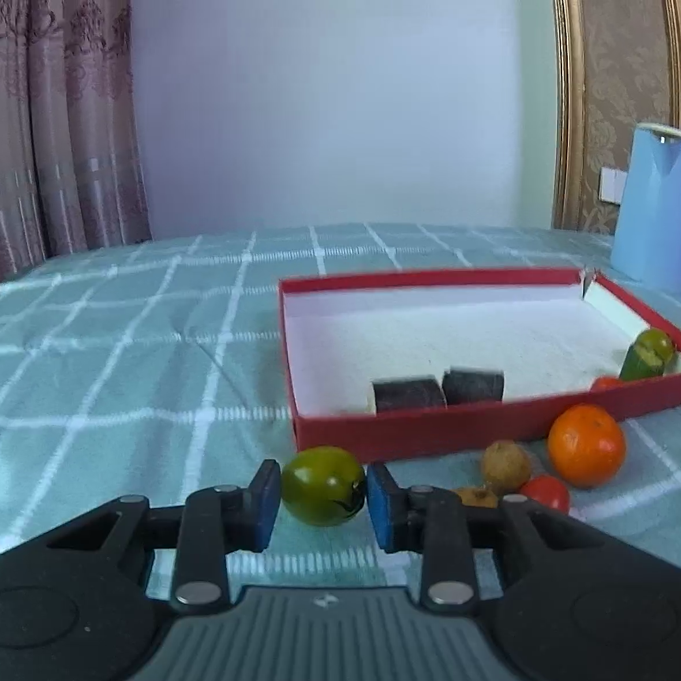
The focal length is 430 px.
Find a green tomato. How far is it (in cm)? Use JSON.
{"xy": [323, 486], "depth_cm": 14.0}
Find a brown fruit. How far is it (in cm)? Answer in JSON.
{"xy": [504, 466], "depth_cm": 17.7}
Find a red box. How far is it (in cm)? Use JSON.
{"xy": [453, 430], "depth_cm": 19.6}
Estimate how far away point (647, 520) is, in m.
0.157
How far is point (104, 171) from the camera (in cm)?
103.3
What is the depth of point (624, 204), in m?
0.473
